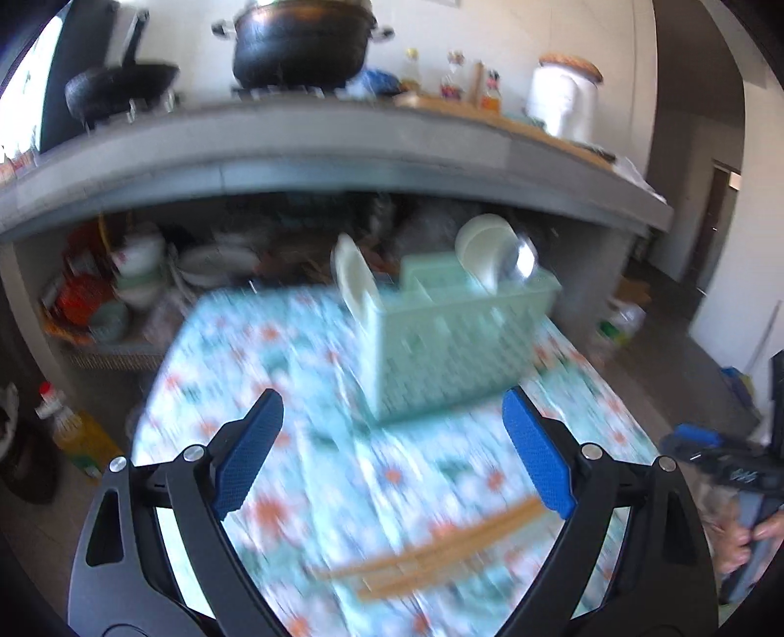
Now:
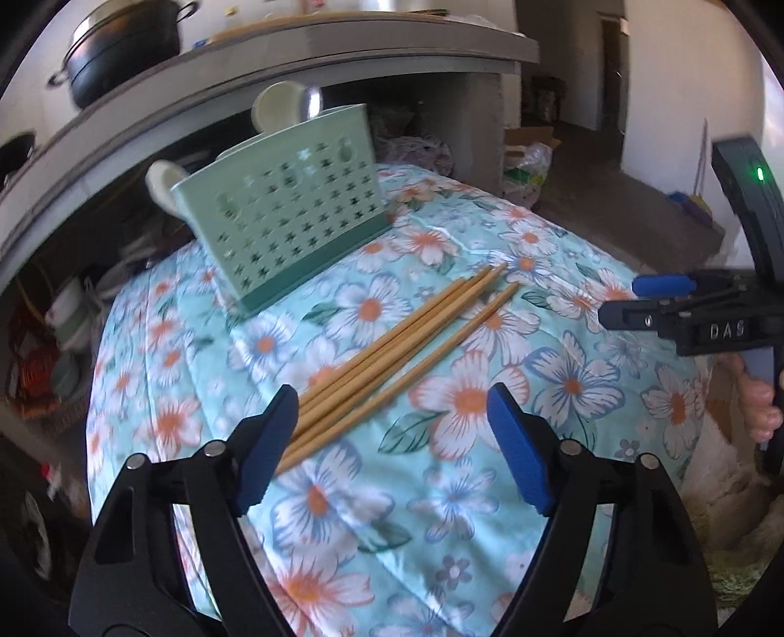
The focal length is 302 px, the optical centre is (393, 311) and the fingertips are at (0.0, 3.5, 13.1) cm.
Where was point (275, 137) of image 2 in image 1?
[486, 299]
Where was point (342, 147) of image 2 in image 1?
[524, 312]
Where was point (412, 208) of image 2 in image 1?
[539, 374]
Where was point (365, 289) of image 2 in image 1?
[496, 460]
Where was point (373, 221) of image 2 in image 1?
[506, 378]
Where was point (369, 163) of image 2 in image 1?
[533, 333]
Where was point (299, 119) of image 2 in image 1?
[498, 264]
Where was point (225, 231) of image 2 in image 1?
[395, 356]
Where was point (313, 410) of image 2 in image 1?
[436, 560]
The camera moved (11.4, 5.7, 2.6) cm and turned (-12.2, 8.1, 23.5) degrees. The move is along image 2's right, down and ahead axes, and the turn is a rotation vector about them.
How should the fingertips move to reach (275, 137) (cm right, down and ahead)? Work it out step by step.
Same point in image 1: (486, 299)
Lens distortion: too large to triangulate
Estimated depth ≈ 20.0 cm
Right of the camera ≈ -9.5 cm
Down from the camera ≈ -14.0 cm
Offset = (right, down, depth) − fingertips = (-9.5, -14.0, 20.0) − (0.0, 3.5, 13.1) = (-9.5, -17.5, 6.9) cm
Would the fingertips close on that exact spot? no
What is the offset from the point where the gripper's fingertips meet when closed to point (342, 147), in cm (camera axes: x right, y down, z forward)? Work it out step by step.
Same point in image 1: (524, 312)
Lens distortion: too large to triangulate
Estimated depth ≈ 24.6 cm
Right of the camera ≈ -4.7 cm
Down from the camera ≈ -15.2 cm
Offset = (right, down, depth) − fingertips = (-4.7, -15.2, 24.6) − (0.0, 3.5, 13.1) = (-4.7, -18.7, 11.5) cm
Would the fingertips close on that exact spot? no
